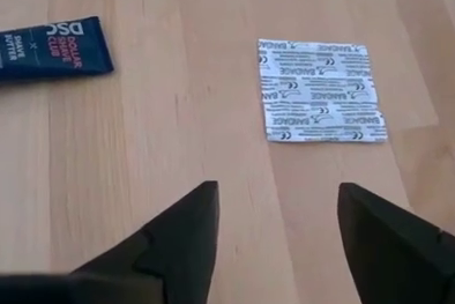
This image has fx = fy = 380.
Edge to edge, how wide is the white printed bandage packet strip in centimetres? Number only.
8.8
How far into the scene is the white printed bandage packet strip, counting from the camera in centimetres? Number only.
28.1
